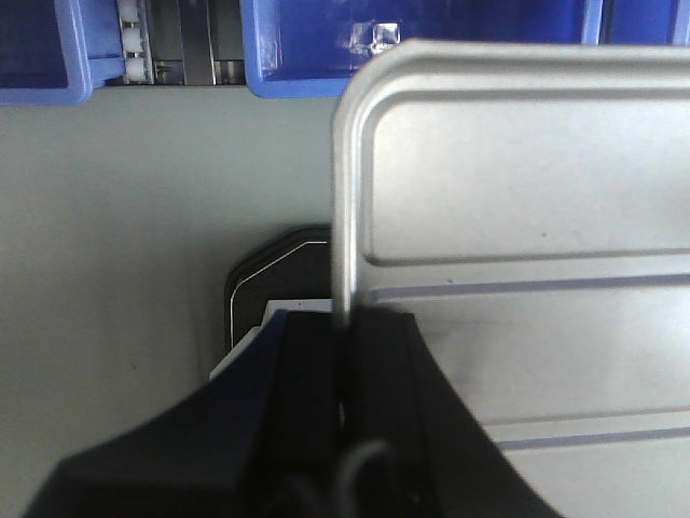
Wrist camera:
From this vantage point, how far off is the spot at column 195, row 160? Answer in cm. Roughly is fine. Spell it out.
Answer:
eighty-six centimetres
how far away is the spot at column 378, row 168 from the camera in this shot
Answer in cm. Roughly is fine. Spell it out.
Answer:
eleven centimetres
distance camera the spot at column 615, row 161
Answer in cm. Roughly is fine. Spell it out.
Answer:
twelve centimetres
